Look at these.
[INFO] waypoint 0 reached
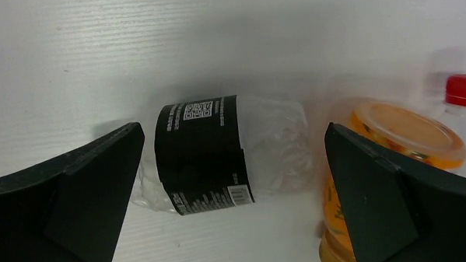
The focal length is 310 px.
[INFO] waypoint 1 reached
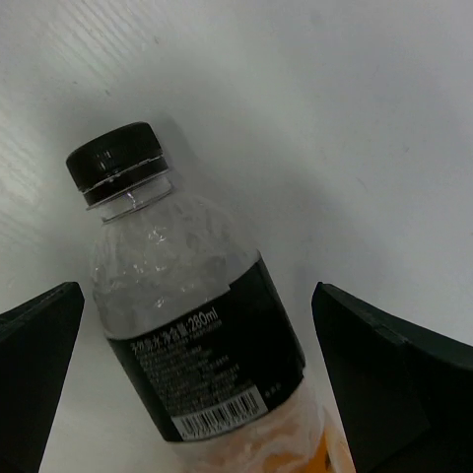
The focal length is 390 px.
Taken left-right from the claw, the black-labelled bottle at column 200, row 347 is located 0.2 cm to the right.
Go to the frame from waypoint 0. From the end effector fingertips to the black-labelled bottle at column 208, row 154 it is 1.6 cm.
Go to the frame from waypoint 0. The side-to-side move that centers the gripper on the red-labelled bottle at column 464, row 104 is 14.6 cm to the right.
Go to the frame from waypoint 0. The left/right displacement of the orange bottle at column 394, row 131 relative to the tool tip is 8.8 cm to the right.
